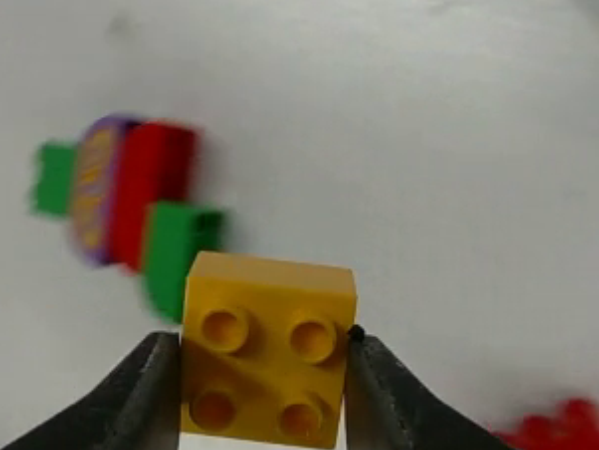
The picture puts pixel (x=311, y=174) at a depth of 12.5 in.
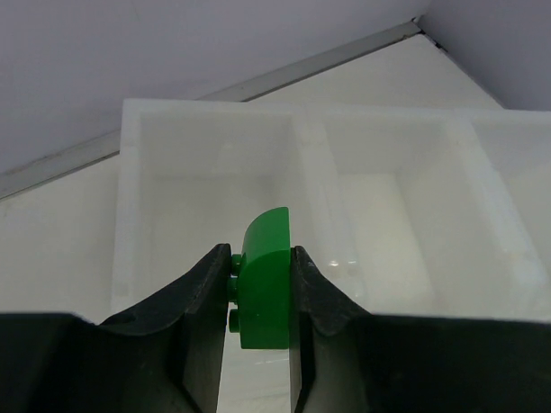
The picture puts pixel (x=482, y=268) at a depth of 9.5 in.
